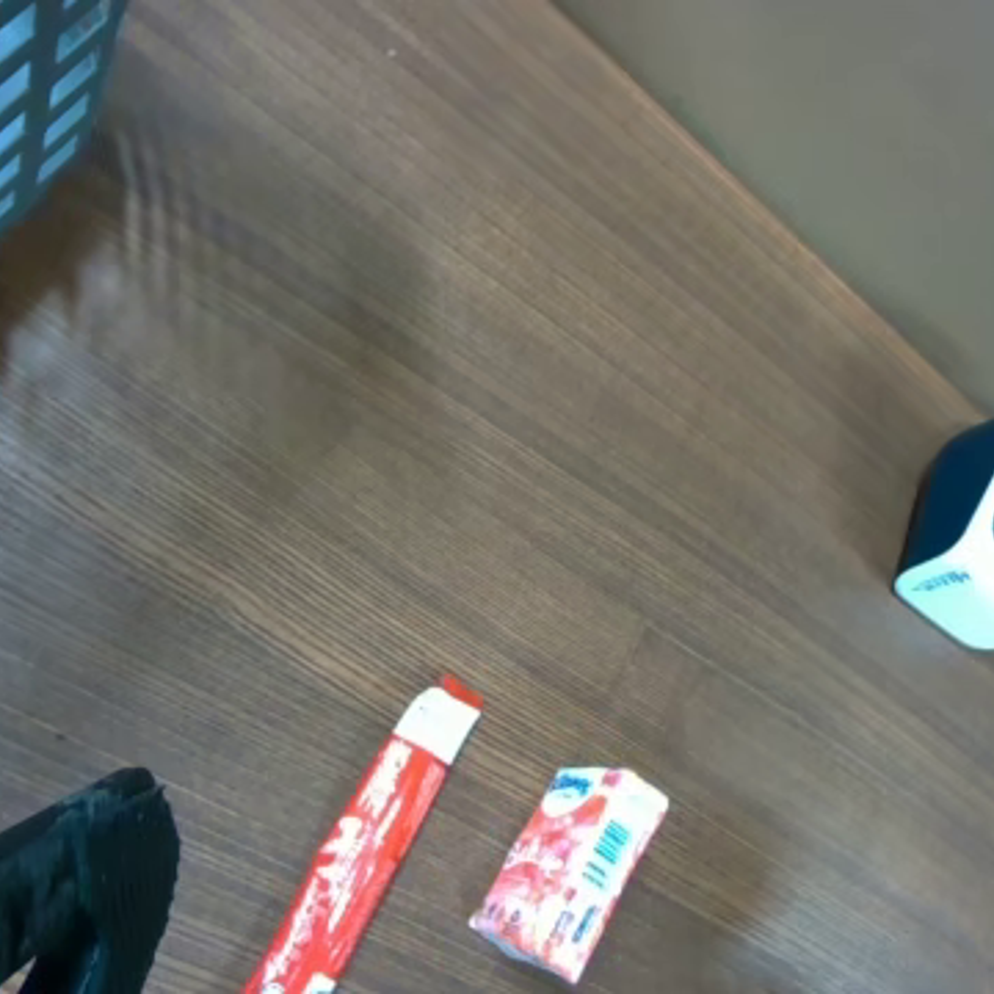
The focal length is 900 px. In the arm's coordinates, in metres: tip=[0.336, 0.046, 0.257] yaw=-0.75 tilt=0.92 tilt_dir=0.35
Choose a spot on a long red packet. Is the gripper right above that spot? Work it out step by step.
Long red packet: at (374, 832)
Going straight down, the gripper lands at: (225, 803)
Gap right in the image ≈ 0.052 m
Gap up in the image ≈ -0.009 m
Image right, in the arm's axes = (cos(yaw), sin(yaw)) = (cos(-0.75), sin(-0.75)) = (0.732, -0.682)
Image up, in the arm's axes = (-sin(yaw), cos(yaw)) = (0.682, 0.732)
Move = gap right × image right + gap up × image up = 0.052 × (0.732, -0.682) + (-0.009) × (0.682, 0.732) = (0.032, -0.042) m
Target = tip + move = (0.336, 0.046) + (0.032, -0.042) = (0.368, 0.004) m
Distance to move = √(0.032² + (-0.042)²) = 0.053 m
Lined up (within 0.02 m)? 0.053 ≥ 0.02, so no
